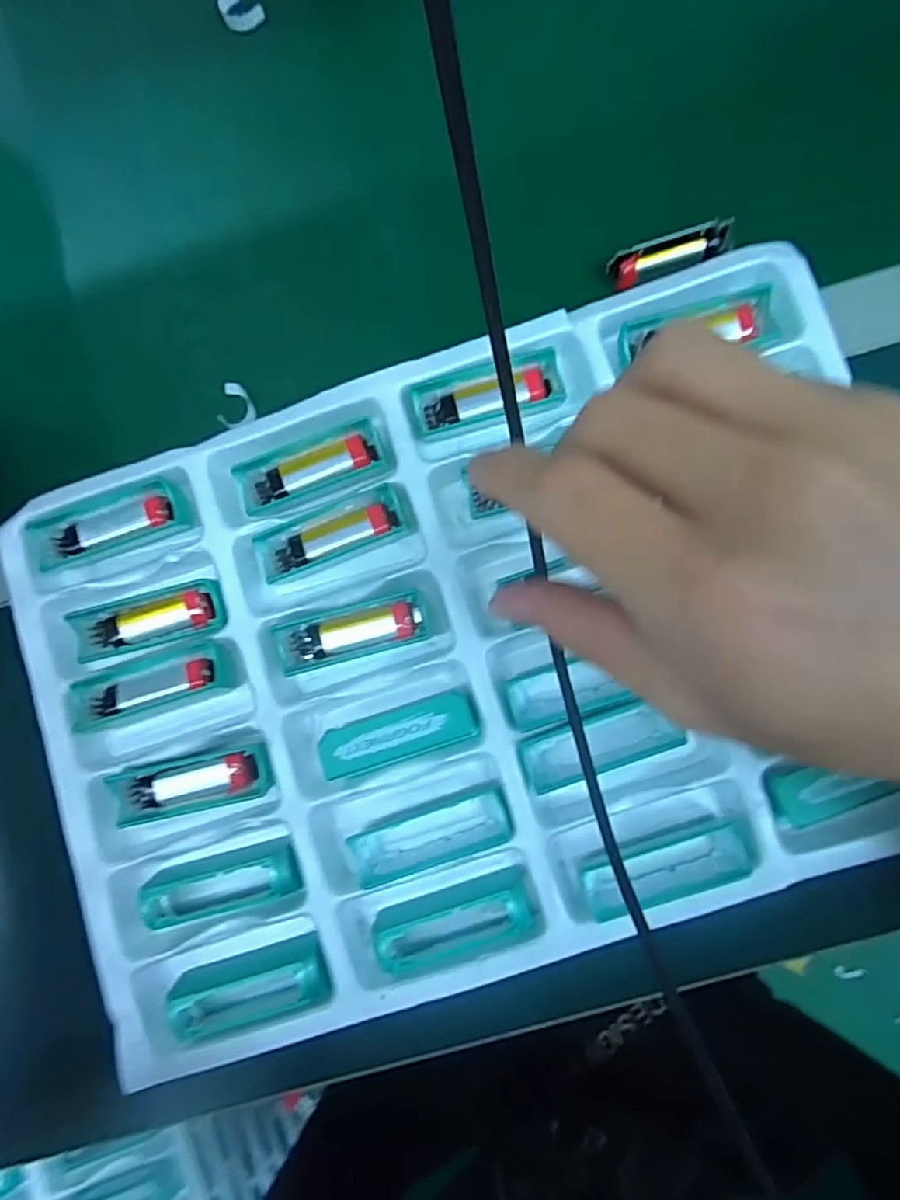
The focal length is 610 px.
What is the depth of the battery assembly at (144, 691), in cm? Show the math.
Edges: (88, 706), (216, 668)
Real span ~ 7.1 cm
Span in pixels = sqrt((216 - 88)**2 + (706 - 668)**2) = 134 px
Depth = focal length * real span / span in pixels = 610 * 7.1 / 134 = 32.3 cm
